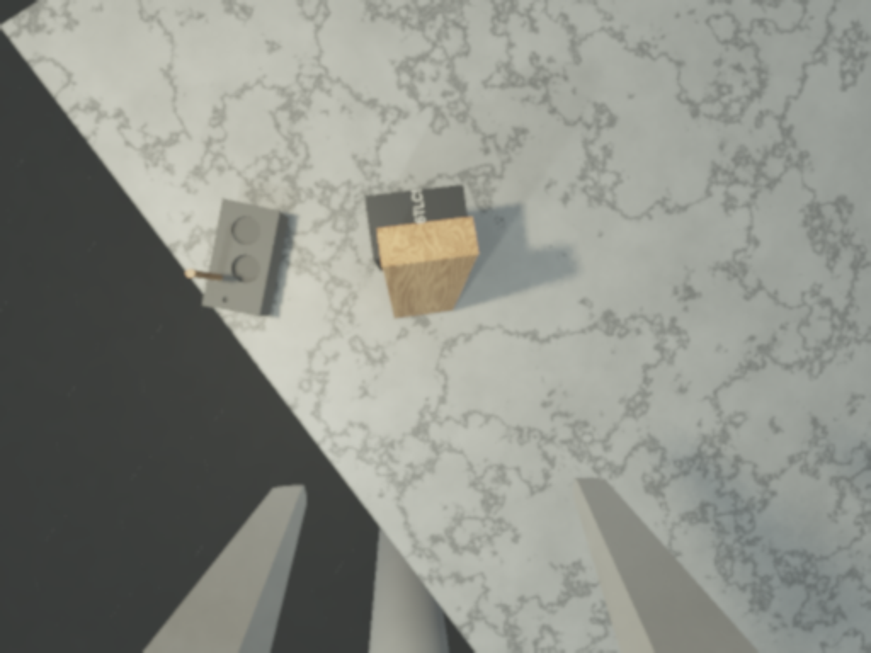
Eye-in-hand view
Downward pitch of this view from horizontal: 85°
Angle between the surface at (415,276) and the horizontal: 78°
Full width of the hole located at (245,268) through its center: 2.5 cm
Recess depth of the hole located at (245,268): 0.7 cm
